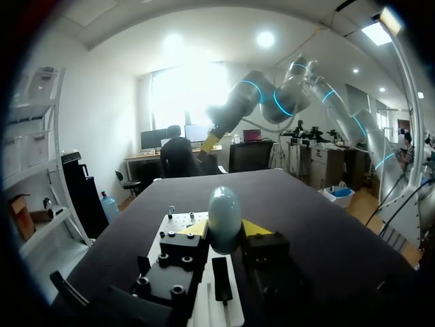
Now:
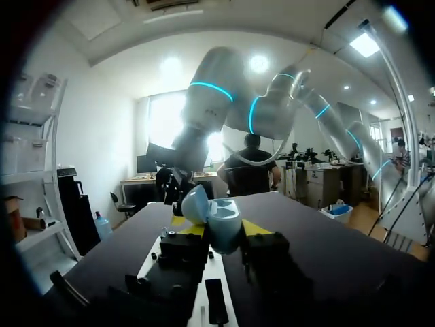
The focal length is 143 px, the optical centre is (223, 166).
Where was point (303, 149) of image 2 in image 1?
[308, 127]
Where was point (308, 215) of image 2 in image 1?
[310, 199]
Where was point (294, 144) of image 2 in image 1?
[300, 121]
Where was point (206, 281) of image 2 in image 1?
[212, 259]
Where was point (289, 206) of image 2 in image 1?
[292, 186]
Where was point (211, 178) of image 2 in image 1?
[215, 152]
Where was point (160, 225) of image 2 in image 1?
[167, 203]
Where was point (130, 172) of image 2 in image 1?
[134, 148]
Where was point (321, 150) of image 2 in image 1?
[327, 130]
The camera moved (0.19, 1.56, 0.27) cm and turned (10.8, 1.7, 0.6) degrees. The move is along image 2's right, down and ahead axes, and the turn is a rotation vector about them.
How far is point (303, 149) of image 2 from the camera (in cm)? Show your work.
In image 1: (308, 127)
Lens distortion: too large to triangulate
Depth by eye ~ 271.1 cm
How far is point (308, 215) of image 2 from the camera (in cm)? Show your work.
In image 1: (310, 199)
Lens distortion: too large to triangulate
Depth by eye ~ 37.3 cm
